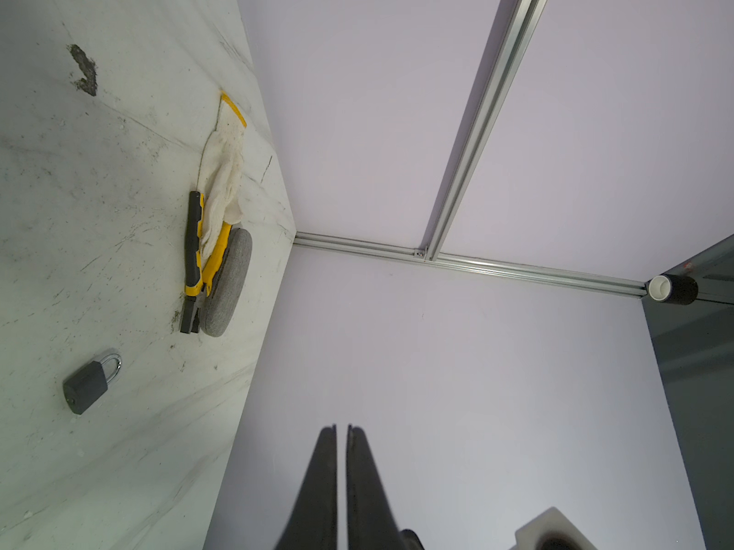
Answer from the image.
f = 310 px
Teleop here, how wide is the padlock at x=84, y=386 so I can set the jaws (centimetres)? Round it.
Answer:
~3 centimetres
Depth estimate for the padlock at x=84, y=386, please. In centimetres, please. Round it.
Answer:
~27 centimetres
